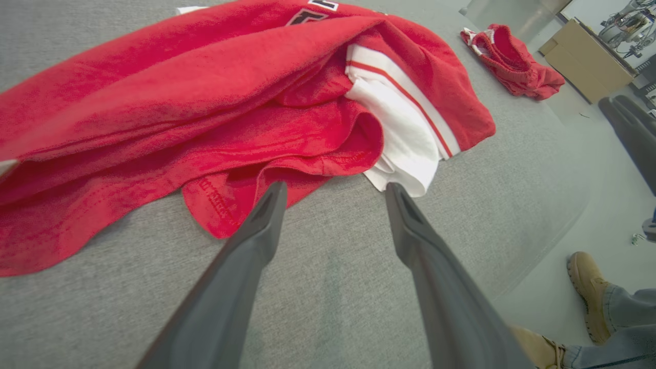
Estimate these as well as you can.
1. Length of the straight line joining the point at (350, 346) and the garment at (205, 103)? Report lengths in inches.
It comes to 6.5 inches.
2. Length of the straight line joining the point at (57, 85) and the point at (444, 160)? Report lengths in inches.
It comes to 11.3 inches.
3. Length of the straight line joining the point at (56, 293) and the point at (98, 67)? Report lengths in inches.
It comes to 4.5 inches.
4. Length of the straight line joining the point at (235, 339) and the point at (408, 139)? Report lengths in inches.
It comes to 6.3 inches.
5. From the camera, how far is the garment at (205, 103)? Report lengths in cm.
12.4 centimetres or so.
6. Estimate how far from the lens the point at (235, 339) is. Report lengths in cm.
Somewhere near 6.3 centimetres.
